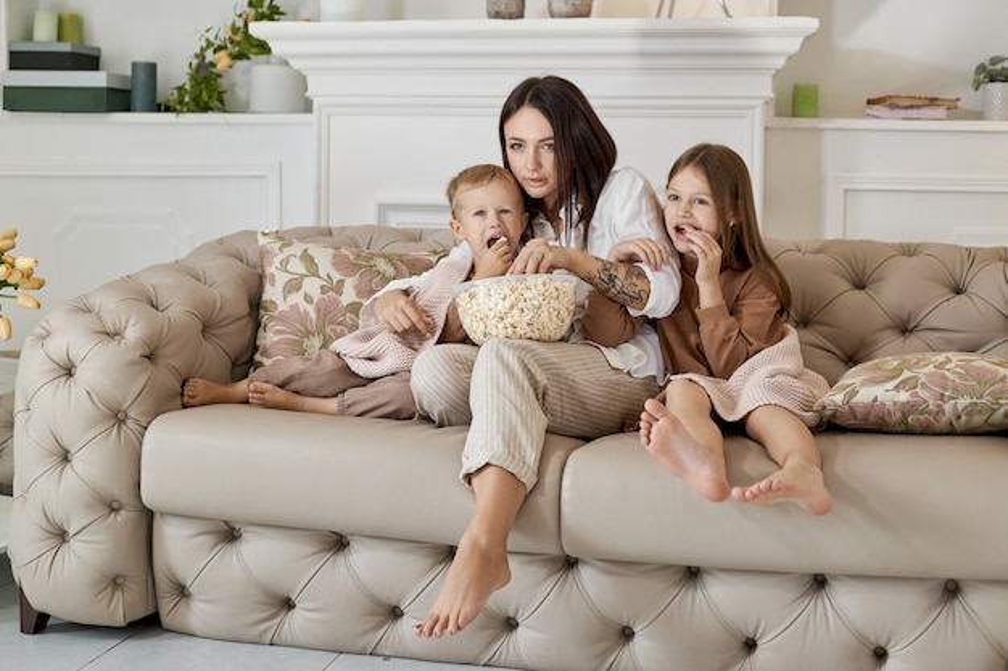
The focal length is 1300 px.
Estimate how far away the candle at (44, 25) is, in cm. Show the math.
Edges: (45, 9), (45, 42)
True size ≈ 10.3 cm
Size in pixels = 42 - 9 = 33 px
Depth = focal length · true size / size in pixels = 1300 · 10.3 / 33 = 405.8 cm
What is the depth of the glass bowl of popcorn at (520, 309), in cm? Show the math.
Edges: (455, 307), (585, 302)
True size ≈ 22.4 cm
Size in pixels = √((585 - 455)² + (307 - 302)²) = 130 px
Depth = focal length · true size / size in pixels = 1300 · 22.4 / 130 = 224.0 cm
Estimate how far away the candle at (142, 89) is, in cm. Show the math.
Edges: (143, 61), (143, 112)
True size ≈ 15.6 cm
Size in pixels = 112 - 61 = 51 px
Depth = focal length · true size / size in pixels = 1300 · 15.6 / 51 = 397.6 cm
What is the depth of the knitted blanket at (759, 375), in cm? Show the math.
Edges: (669, 379), (826, 379)
True size ≈ 26.2 cm
Size in pixels = 826 - 669 = 157 px
Depth = focal length · true size / size in pixels = 1300 · 26.2 / 157 = 216.9 cm
